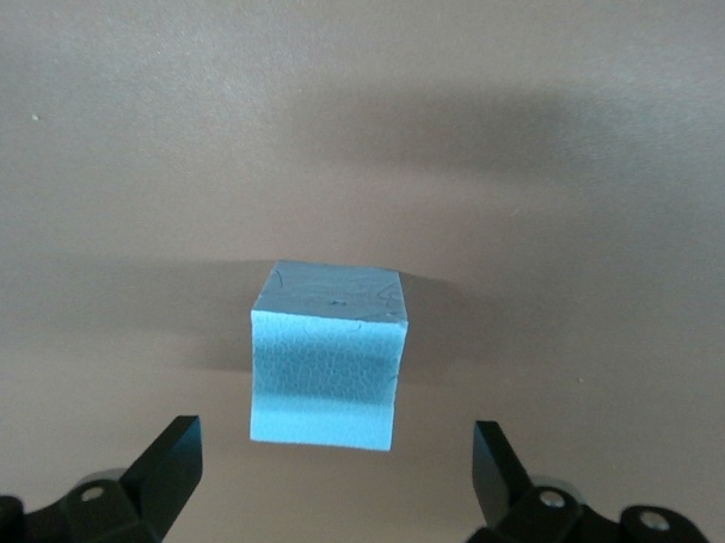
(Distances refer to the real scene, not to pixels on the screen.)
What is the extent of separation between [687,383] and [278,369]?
0.22 m

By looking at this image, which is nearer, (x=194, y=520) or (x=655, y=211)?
(x=655, y=211)

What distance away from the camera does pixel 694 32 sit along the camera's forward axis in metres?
0.19

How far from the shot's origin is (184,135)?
7.89 inches

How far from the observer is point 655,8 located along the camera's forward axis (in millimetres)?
184

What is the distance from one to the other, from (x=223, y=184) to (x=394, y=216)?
7.8 centimetres

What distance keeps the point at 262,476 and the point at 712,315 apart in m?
0.25

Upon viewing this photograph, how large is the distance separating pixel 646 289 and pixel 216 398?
225mm

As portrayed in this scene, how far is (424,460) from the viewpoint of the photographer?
0.26m

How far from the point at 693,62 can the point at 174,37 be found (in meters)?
0.21

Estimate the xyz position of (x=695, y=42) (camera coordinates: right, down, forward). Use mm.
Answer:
(137, -94, 188)

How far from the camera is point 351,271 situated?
21.3 cm

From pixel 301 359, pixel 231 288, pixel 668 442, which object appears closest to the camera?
pixel 301 359

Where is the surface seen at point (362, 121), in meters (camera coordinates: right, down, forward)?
(0.000, -0.064, 0.198)

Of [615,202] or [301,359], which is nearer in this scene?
[301,359]

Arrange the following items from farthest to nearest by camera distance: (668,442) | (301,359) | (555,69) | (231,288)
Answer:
(668,442)
(231,288)
(555,69)
(301,359)

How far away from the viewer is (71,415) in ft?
0.81

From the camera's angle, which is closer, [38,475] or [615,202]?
[615,202]

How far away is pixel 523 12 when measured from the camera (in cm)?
18.4

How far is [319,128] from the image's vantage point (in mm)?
199

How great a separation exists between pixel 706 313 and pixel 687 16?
0.14 m

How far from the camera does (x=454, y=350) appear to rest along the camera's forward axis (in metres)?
0.23

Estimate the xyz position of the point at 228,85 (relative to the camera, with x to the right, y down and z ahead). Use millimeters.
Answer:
(-56, -78, 194)
